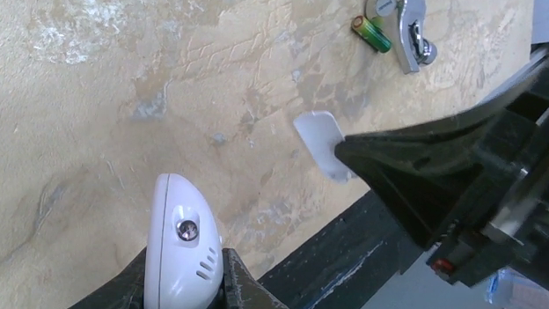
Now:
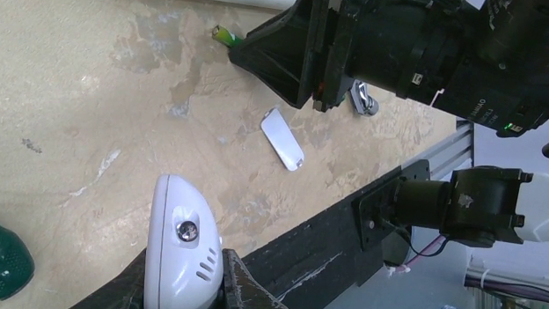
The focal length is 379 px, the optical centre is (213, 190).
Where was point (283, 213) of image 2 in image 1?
[309, 213]
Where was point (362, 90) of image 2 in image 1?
[415, 32]
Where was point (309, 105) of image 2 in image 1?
[341, 63]
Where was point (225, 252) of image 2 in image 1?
on the gripper
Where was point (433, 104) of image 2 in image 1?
moved
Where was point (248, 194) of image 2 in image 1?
[260, 202]
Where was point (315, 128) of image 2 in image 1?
[350, 95]
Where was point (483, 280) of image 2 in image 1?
hidden
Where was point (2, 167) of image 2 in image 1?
out of view
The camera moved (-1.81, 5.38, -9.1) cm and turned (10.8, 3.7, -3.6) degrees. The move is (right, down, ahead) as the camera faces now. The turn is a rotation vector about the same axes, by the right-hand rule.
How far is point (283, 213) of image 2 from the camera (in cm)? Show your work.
Match in image 1: (309, 213)
Lens distortion: small
With the camera's turn undone = (309, 213) rotated by (-10.8, -3.7, 3.6) degrees = (282, 291)
Parallax in y = 291 - 213 = 78 px
Pixels from centre = 291 - 190 = 101 px
Depth = (focal length * move down - pixels from centre * move ahead) / parallax = (379 * 5.38 - 101 * (-9.1)) / 78 = (2039.02 - (-919.1)) / 78 = 2958.12 / 78 = 37.9 cm
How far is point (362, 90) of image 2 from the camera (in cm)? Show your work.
Match in image 1: (415, 32)
Lens distortion: small
With the camera's turn undone = (415, 32) rotated by (-10.8, -3.7, 3.6) degrees = (381, 125)
Parallax in y = 125 - 90 = 35 px
Pixels from centre = 125 - 190 = -65 px
Depth = (focal length * move down - pixels from centre * move ahead) / parallax = (379 * 5.38 - (-65) * (-9.1)) / 35 = (2039.02 - 591.5) / 35 = 1447.52 / 35 = 41.4 cm
